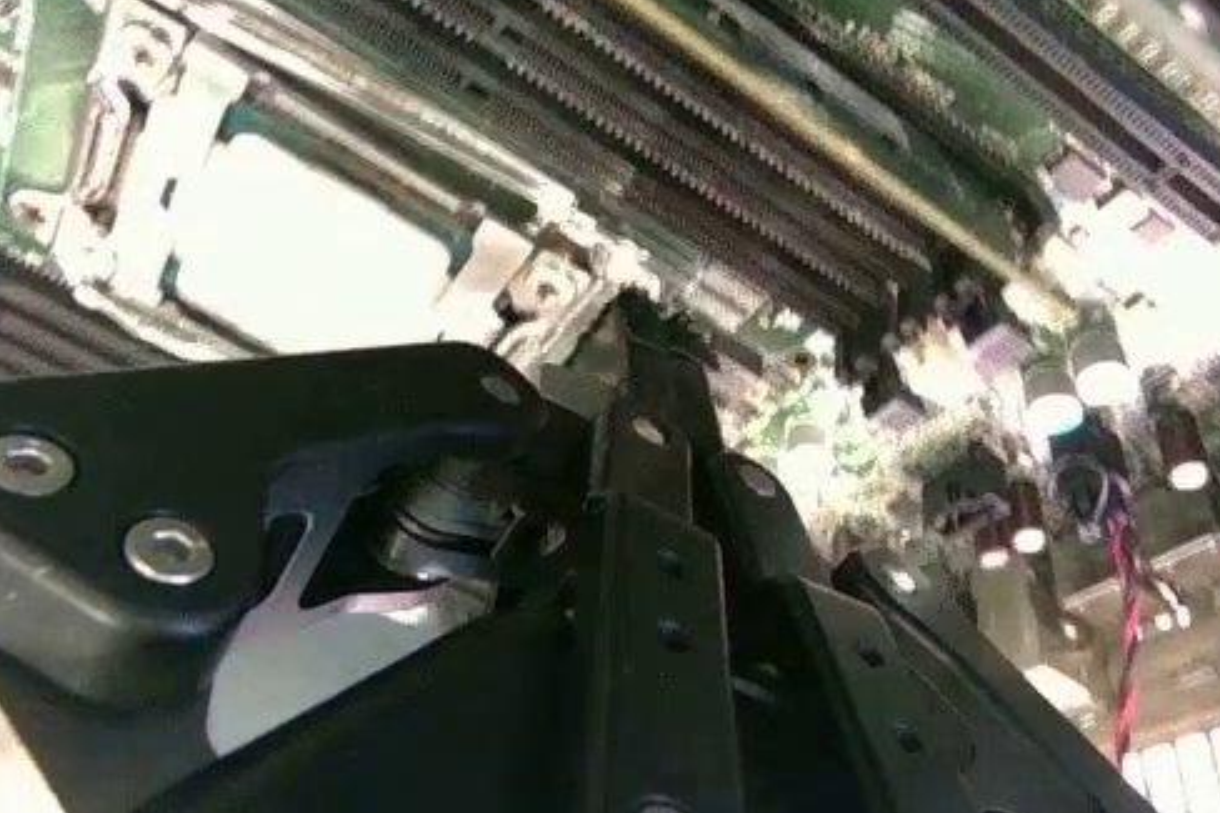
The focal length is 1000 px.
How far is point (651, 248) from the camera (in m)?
0.16
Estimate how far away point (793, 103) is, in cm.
13.5
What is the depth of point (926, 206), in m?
0.14
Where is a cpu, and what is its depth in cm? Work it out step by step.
Position in the image: (306, 238)
Edges: (192, 204), (429, 323)
Apparent span = √((429 − 192)² + (323 − 204)²) = 265 px
True span ≈ 4.3 cm
Distance from the camera = focal length × true span / apparent span = 1000 × 4.3 / 265 = 16.2 cm
